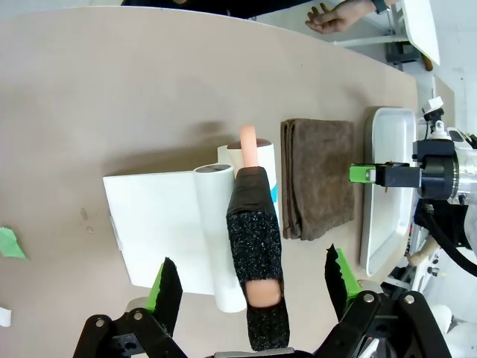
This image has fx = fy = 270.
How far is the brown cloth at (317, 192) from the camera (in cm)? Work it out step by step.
Physical size ≈ 16.4 cm
Opposite edges: (317, 120), (317, 237)
Size in the image = 237 - 120 = 117 px
Distance from the camera = focal length × physical size / size in the image = 270 × 16.4 / 117 = 37.8 cm
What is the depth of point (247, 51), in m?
0.26
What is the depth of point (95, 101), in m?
0.18
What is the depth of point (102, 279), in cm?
20.6
